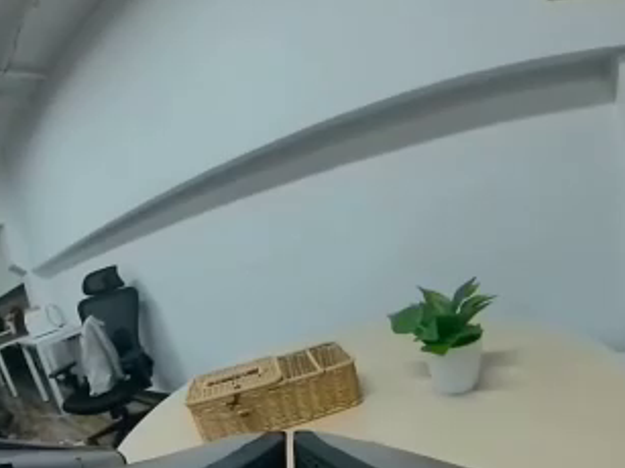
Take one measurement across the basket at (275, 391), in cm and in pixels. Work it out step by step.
Real size ~ 30.3 cm
Edge pixels: (191, 414), (358, 373)
Size in the image = sqrt((358 - 191)**2 + (414 - 373)**2) = 172 px
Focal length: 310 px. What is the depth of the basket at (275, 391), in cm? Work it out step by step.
Depth = focal length * real size / size in the image = 310 * 30.3 / 172 = 54.6 cm
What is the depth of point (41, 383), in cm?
276.2
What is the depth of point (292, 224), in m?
1.468
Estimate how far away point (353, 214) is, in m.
1.317
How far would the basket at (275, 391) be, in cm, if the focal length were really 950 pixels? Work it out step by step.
Depth = focal length * real size / size in the image = 950 * 30.3 / 172 = 167.4 cm
